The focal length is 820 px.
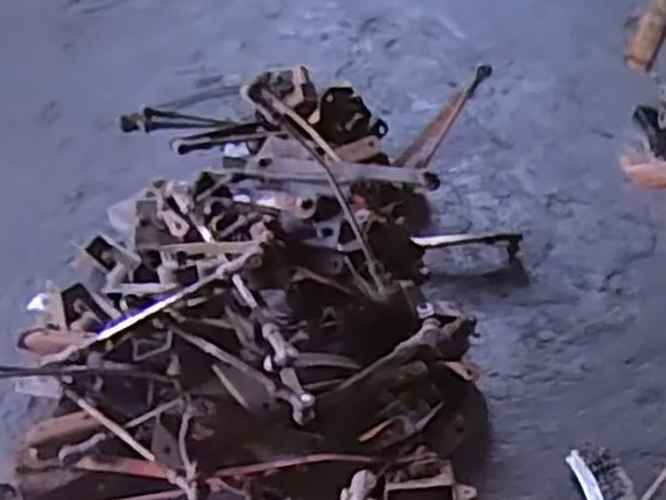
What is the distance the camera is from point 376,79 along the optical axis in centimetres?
134.2

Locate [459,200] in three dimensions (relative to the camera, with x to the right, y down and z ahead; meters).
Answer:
(0.178, -0.069, 1.132)

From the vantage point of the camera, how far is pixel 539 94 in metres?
1.232

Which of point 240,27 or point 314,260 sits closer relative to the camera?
point 314,260

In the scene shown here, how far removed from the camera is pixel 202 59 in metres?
1.444

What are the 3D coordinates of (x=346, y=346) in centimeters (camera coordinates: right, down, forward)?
(1.8, 11.1, 94.2)

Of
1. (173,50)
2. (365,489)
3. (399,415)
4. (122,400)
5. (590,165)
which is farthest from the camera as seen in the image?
(173,50)

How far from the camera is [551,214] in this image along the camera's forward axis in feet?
3.474

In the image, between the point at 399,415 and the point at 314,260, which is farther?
the point at 314,260

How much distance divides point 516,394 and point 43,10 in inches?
46.35

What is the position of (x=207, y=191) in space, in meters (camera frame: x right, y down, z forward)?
(-0.137, -0.065, 0.961)

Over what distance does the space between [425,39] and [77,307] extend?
73.3 centimetres

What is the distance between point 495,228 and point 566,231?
0.092 metres

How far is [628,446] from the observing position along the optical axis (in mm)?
844

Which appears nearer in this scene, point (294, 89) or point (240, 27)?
point (294, 89)

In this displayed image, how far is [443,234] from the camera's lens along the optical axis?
1.056 metres

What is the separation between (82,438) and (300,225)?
1.046ft

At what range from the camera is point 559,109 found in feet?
3.952

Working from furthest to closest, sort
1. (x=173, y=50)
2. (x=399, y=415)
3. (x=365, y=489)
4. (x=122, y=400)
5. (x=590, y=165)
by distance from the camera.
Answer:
(x=173, y=50)
(x=590, y=165)
(x=122, y=400)
(x=399, y=415)
(x=365, y=489)

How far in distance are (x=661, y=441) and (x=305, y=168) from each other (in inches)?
20.05

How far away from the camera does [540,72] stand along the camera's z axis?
4.144ft

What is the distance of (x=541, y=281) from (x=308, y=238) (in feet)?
0.999

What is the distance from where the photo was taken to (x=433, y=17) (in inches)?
55.47
